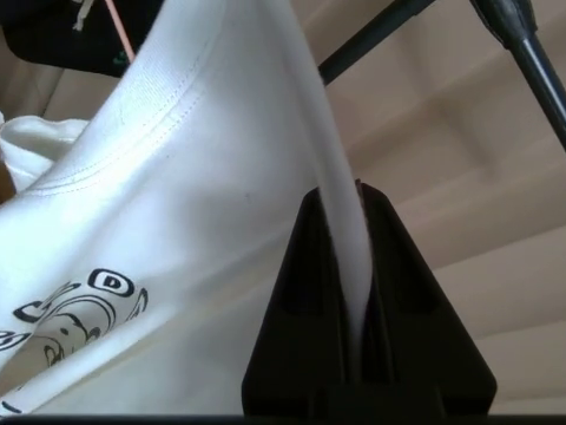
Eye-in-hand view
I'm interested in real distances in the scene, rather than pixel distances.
the spot at (432, 239) → the spot at (403, 145) length:
18.1 cm.
the spot at (388, 150) distance from the spot at (389, 169):
3.6 cm.
real distance the spot at (555, 364) to the spot at (429, 231):
33.0 cm.
distance from camera to the spot at (429, 231):
66.0 cm.
the spot at (409, 201) depth from viewpoint:
65.5 cm.
